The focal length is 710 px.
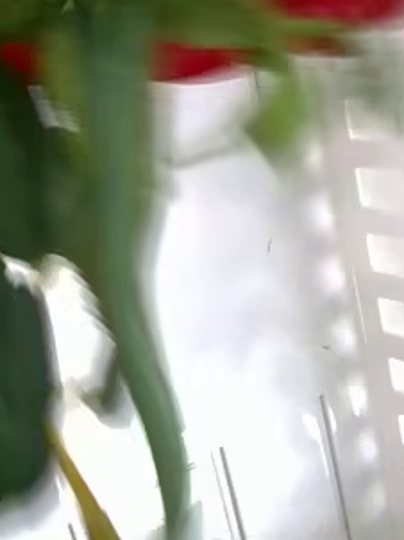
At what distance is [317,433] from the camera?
28.5cm

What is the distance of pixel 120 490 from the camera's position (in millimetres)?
244

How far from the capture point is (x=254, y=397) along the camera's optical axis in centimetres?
26.7

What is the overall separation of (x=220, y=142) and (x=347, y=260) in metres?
0.070

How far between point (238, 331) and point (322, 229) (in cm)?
5.0

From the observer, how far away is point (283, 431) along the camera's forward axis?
0.277 m

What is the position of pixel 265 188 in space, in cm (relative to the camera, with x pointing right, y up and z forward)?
(2.2, 2.9, 25.4)

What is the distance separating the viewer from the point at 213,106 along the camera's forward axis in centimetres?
23.8

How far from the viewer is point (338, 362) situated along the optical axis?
0.283 metres

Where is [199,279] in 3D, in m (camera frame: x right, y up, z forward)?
(-0.001, -0.003, 0.246)

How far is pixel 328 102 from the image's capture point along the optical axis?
0.824 ft

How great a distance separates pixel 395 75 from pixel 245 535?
17.6 centimetres

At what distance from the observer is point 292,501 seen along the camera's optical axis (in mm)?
285

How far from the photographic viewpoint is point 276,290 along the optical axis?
26.3 centimetres

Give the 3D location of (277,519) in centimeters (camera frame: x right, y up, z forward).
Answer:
(2.9, -9.6, 28.3)

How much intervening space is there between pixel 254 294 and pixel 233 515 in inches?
3.32
